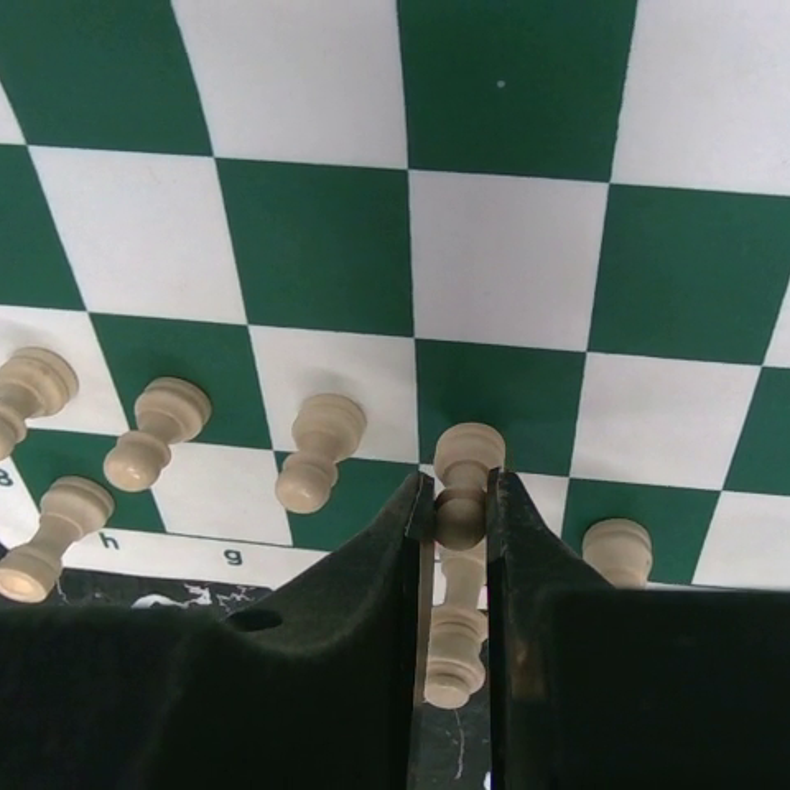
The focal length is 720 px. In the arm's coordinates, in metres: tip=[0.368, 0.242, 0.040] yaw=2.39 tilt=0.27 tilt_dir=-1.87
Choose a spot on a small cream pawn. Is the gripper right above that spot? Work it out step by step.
Small cream pawn: at (38, 382)
Going straight down, the gripper lands at: (469, 446)
Offset right in the image ≈ -0.099 m
Offset up in the image ≈ 0.011 m
Image right, in the arm's axes = (cos(yaw), sin(yaw)) = (cos(2.39), sin(2.39)) = (-0.731, 0.683)
Image up, in the arm's axes = (-sin(yaw), cos(yaw)) = (-0.683, -0.731)
Move = offset right × image right + offset up × image up = -0.099 × (-0.731, 0.683) + 0.011 × (-0.683, -0.731) = (0.065, -0.076) m
Goal = tip + move = (0.368, 0.242) + (0.065, -0.076) = (0.433, 0.166) m
Length of the move = √(0.065² + (-0.076)²) = 0.100 m
Lined up (within 0.02 m)? 0.100 ≥ 0.02, so no
